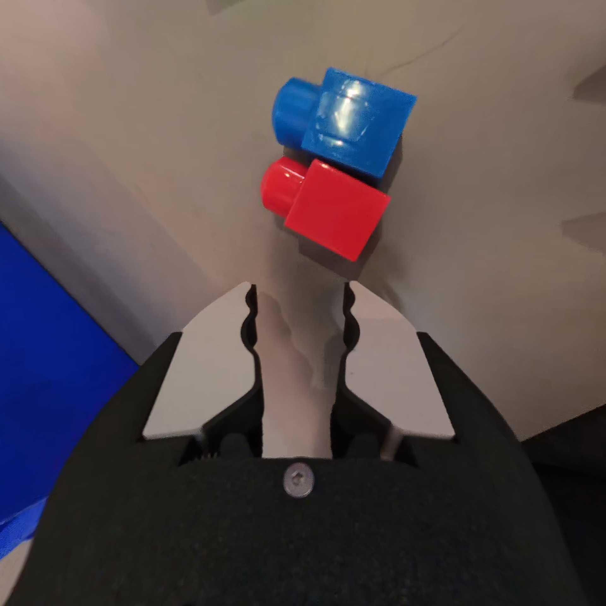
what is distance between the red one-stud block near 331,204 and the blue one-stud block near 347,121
Around 33 mm.

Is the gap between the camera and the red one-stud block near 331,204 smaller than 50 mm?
No

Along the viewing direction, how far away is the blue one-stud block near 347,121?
About 104 mm.

